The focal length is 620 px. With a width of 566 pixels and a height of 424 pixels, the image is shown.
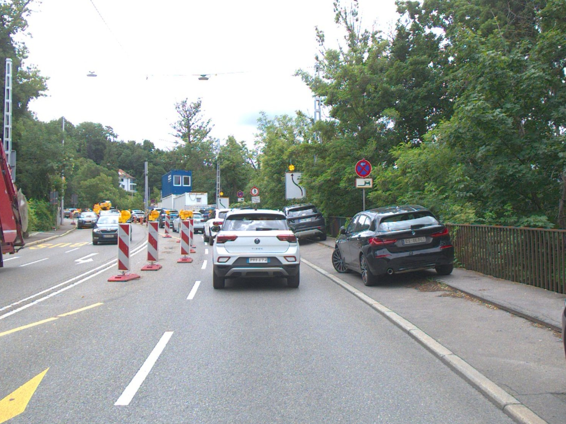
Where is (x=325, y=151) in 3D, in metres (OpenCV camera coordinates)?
(2.06, -2.79, 29.75)

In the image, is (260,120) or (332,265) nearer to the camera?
(332,265)

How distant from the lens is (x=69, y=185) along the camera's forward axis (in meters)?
55.1

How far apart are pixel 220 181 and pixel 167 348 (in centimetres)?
6407

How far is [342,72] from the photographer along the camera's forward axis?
92.7 ft

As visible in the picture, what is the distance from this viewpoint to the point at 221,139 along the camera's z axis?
6683 cm

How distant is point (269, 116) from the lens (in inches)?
2063

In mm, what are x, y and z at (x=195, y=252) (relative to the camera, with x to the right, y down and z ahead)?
(-3312, 1467, 23493)

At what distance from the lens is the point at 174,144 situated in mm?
75723

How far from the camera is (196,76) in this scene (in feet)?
110

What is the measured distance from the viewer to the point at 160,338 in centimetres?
762

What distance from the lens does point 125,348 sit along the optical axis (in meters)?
7.08

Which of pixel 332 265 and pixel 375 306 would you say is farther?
pixel 332 265

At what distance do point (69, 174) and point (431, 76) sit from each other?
34950 mm

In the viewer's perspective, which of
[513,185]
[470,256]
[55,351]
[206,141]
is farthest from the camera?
[206,141]

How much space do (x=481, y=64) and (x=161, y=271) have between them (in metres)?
9.82

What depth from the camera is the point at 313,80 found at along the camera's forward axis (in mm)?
29606

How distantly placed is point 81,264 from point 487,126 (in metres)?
12.4

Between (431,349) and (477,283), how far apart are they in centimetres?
441

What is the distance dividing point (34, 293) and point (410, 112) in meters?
20.1

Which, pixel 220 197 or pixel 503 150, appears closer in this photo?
pixel 503 150

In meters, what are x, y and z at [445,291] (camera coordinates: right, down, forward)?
(2.85, 1.32, 10.77)

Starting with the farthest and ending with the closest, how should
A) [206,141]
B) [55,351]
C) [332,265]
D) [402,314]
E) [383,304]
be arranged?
[206,141]
[332,265]
[383,304]
[402,314]
[55,351]
